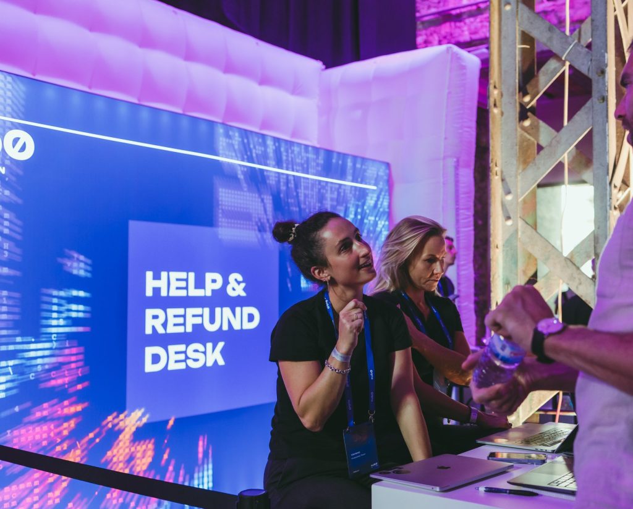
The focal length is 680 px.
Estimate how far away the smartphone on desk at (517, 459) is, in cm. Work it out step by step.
Edges: (487, 456), (546, 459)
True size ≈ 15.1 cm
Apparent size = sqrt((546 - 487)^2 + (459 - 456)^2) = 59 px
Distance = focal length * true size / apparent size = 680 * 15.1 / 59 = 174.0 cm
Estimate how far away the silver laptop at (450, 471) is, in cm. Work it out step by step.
Edges: (371, 476), (513, 464)
True size ≈ 32.1 cm
Apparent size = sqrt((513 - 371)^2 + (476 - 464)^2) = 143 px
Distance = focal length * true size / apparent size = 680 * 32.1 / 143 = 152.6 cm
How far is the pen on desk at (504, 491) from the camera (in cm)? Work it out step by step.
Edges: (478, 488), (538, 494)
True size ≈ 12.4 cm
Apparent size = sqrt((538 - 478)^2 + (494 - 488)^2) = 60 px
Distance = focal length * true size / apparent size = 680 * 12.4 / 60 = 140.5 cm
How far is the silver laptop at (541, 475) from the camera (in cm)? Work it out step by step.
Edges: (507, 482), (576, 492)
True size ≈ 14.8 cm
Apparent size = sqrt((576 - 507)^2 + (492 - 482)^2) = 70 px
Distance = focal length * true size / apparent size = 680 * 14.8 / 70 = 143.8 cm
